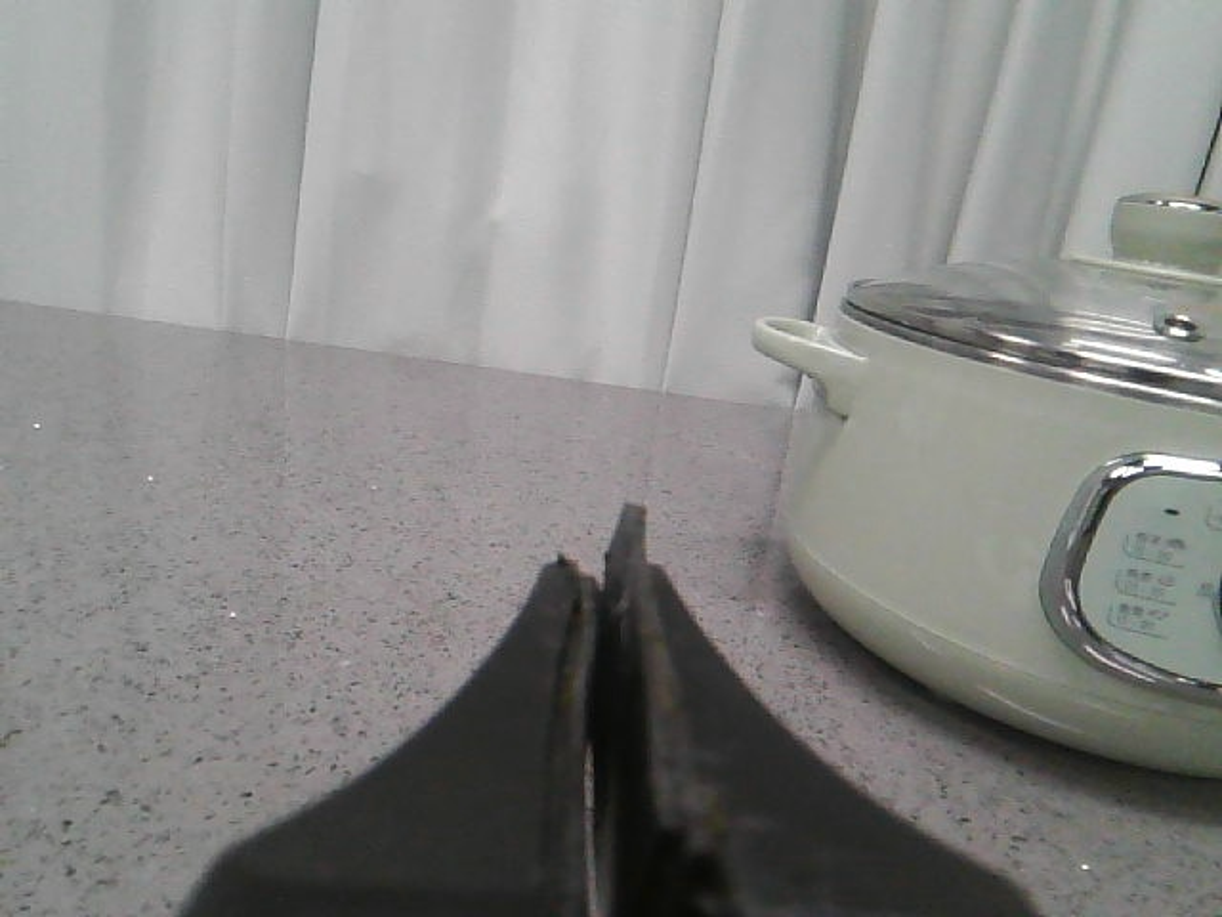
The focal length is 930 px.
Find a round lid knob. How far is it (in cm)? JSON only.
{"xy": [1169, 230], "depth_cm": 36.1}
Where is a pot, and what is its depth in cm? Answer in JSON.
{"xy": [1003, 520], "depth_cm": 30.8}
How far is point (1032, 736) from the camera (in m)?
0.337
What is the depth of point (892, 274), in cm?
77.4
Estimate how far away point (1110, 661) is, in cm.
29.2
